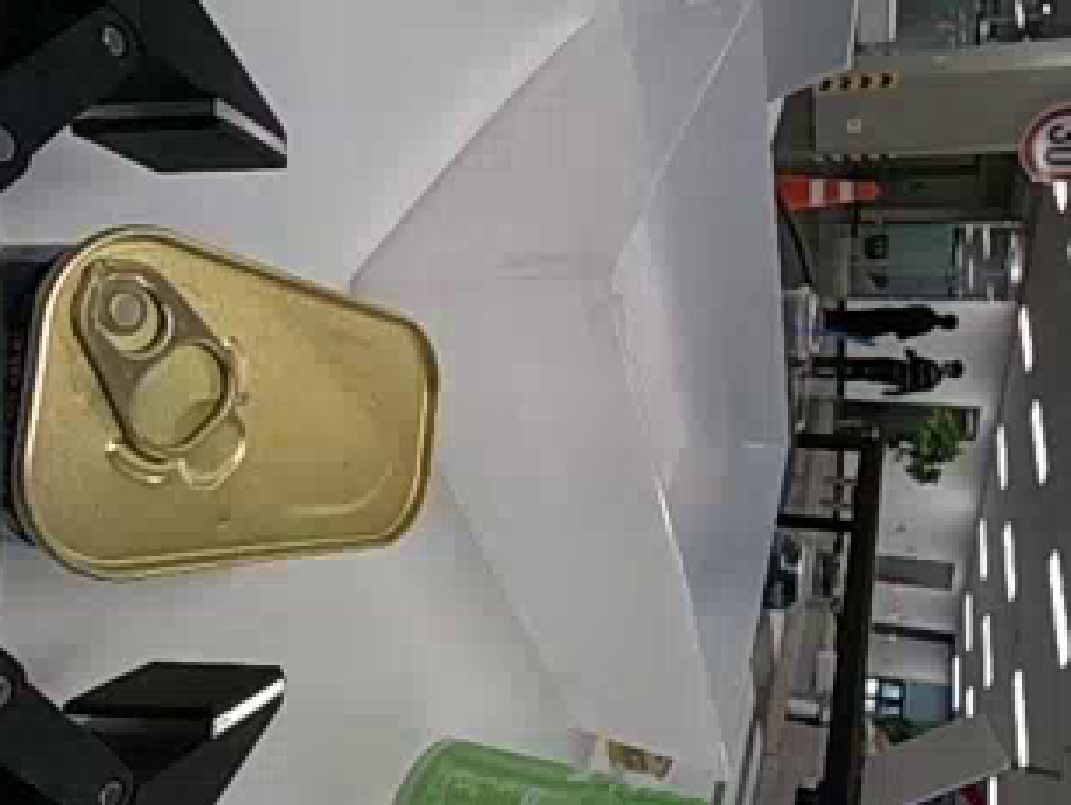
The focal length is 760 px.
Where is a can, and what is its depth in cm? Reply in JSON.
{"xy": [225, 411], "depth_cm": 13.9}
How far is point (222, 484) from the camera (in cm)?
14.0
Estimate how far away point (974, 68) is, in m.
6.714
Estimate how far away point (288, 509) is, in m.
0.156
